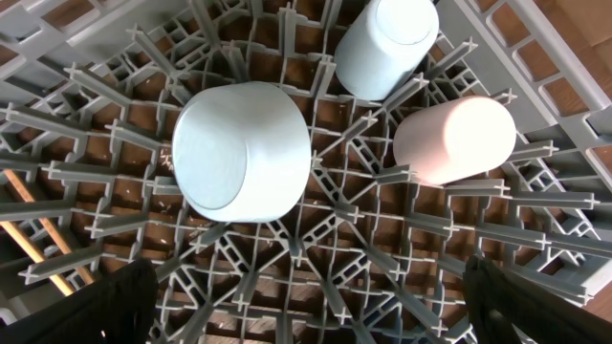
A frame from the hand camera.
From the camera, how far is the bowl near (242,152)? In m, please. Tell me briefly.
Its depth is about 0.206m.
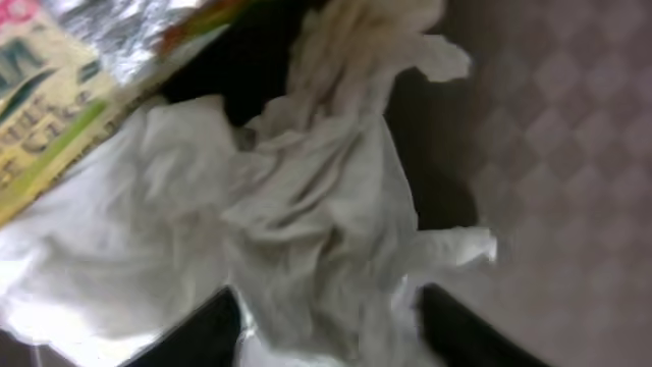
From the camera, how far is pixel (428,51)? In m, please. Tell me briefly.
Its depth is about 0.095m.
